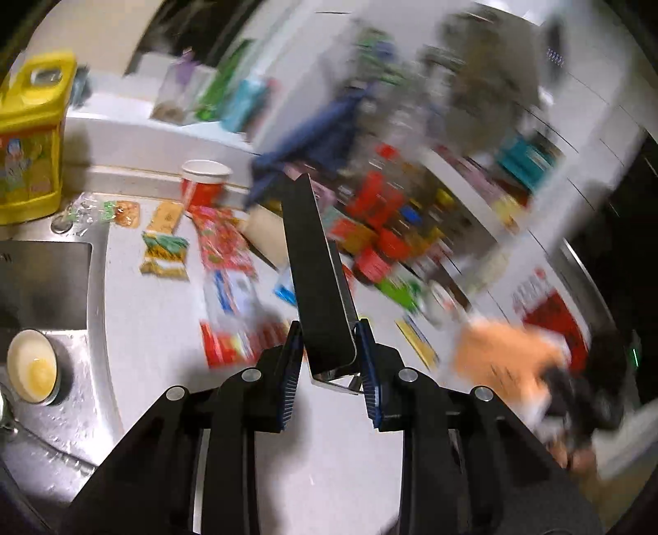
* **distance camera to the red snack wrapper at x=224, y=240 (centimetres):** 34.2
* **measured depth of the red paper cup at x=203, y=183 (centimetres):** 32.7
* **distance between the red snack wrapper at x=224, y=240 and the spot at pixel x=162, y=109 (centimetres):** 23.6
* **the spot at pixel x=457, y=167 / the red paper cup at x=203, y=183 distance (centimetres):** 55.9
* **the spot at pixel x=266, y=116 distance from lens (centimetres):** 36.1
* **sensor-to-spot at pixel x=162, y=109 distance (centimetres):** 25.9
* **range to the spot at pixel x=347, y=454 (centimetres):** 24.2
